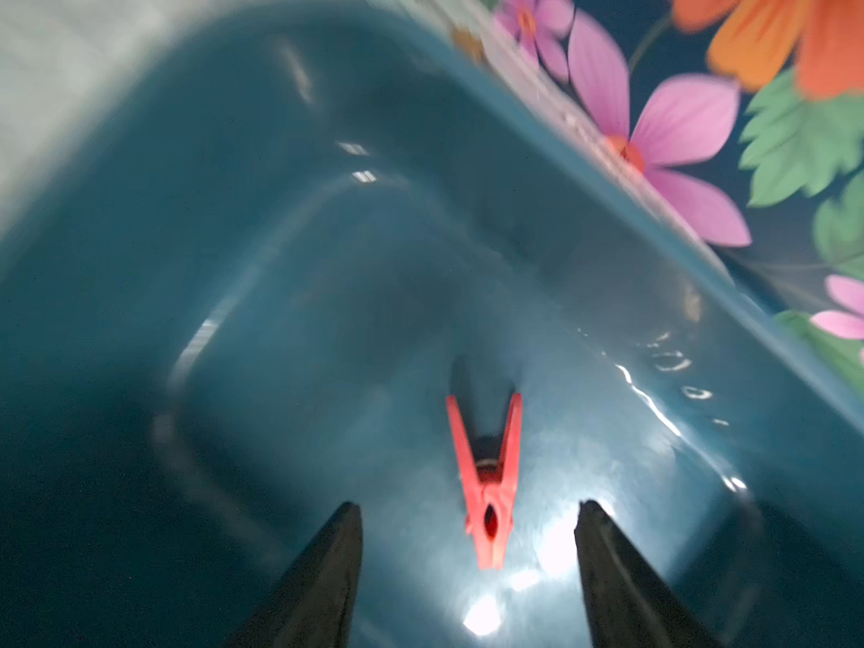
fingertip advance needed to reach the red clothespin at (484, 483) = 0.032 metres.
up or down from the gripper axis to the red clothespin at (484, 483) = Down.
